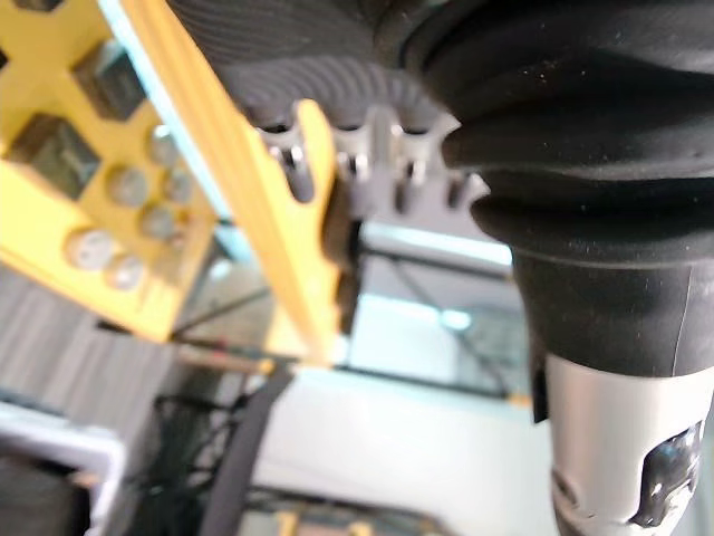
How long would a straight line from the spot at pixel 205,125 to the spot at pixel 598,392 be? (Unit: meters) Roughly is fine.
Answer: 0.25 meters
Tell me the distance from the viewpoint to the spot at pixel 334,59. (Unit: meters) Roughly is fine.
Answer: 0.07 meters
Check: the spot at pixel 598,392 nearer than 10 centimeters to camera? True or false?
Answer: true
